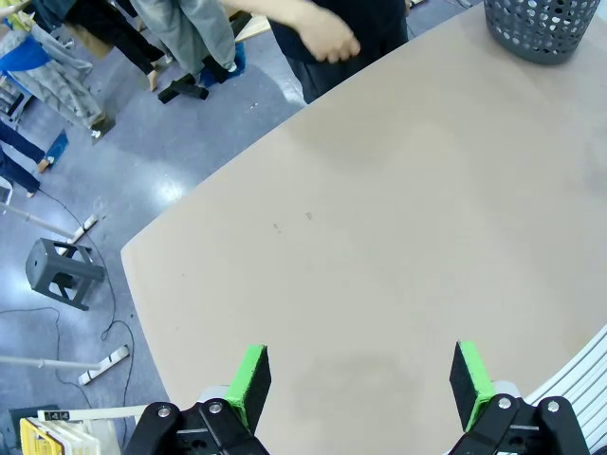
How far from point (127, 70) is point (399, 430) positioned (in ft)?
10.359

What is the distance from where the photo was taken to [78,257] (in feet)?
6.293

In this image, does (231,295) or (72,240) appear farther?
(72,240)

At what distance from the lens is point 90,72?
9.224 ft

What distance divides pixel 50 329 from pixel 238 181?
7.621 feet

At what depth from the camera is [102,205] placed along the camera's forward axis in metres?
2.057

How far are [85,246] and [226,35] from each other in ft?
5.362

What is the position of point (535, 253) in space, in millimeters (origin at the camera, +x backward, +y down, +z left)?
(-400, 31, -324)

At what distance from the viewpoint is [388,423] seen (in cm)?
40.3

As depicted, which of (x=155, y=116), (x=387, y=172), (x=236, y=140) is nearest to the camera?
(x=387, y=172)

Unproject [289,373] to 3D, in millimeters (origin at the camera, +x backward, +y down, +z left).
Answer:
(-469, 208, 18)

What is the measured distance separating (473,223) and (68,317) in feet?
7.896

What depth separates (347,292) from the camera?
47.7cm

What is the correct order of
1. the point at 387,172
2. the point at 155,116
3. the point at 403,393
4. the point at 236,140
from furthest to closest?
the point at 155,116 → the point at 236,140 → the point at 387,172 → the point at 403,393

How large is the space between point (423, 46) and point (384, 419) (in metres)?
0.630

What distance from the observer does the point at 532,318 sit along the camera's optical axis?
37.8 cm

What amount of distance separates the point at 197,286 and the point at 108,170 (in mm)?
2050

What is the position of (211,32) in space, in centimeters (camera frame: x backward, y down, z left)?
(-168.4, -113.1, 52.0)

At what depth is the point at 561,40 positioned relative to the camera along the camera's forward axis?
1.245ft

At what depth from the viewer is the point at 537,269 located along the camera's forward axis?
0.393m

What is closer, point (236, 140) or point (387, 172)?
point (387, 172)

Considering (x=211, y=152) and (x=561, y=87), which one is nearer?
(x=561, y=87)

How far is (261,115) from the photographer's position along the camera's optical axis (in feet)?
5.864
